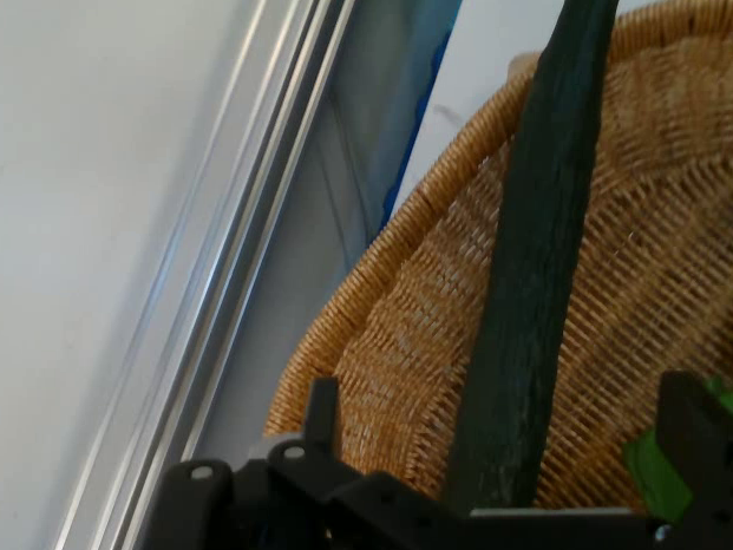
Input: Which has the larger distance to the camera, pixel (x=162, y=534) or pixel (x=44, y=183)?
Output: Pixel (x=44, y=183)
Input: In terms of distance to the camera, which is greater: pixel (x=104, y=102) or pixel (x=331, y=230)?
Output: Pixel (x=331, y=230)
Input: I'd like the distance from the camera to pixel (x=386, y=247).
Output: Around 0.35 metres
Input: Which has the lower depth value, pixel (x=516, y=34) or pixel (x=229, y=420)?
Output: Pixel (x=516, y=34)
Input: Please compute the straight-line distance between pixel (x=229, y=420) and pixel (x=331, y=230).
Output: Around 0.22 metres
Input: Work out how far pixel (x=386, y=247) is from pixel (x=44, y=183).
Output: Around 0.24 metres
